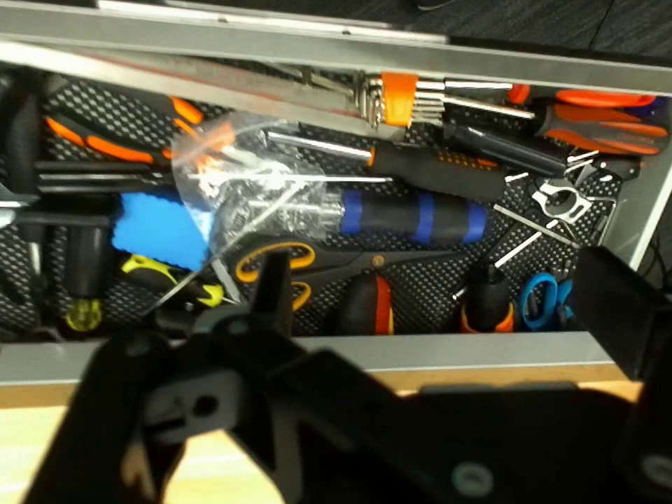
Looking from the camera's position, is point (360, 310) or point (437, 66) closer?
point (437, 66)

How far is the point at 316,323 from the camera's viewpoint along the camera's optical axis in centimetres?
52.0

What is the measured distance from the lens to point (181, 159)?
39.1cm

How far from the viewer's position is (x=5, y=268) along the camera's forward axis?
0.424 meters

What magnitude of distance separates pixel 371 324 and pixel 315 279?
7.3 cm

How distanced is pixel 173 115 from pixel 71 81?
0.233 ft

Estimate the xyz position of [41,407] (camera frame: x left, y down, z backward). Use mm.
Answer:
(199, 106, -359)

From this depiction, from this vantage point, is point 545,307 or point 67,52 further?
point 545,307

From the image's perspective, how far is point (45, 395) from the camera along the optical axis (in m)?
0.368

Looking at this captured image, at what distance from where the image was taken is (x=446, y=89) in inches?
16.20

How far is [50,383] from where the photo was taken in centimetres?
37.6

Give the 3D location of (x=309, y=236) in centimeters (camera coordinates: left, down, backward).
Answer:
(2.4, -1.4, -45.9)

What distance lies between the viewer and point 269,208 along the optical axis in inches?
16.89

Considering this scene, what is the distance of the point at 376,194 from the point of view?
458 millimetres

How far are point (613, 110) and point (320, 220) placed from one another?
0.279 meters

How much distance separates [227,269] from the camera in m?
0.444

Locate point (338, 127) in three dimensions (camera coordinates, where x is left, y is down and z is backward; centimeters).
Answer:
(-0.2, -9.9, -40.6)

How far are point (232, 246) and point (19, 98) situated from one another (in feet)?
0.583

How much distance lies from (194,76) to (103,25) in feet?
0.206

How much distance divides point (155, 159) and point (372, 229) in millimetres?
189
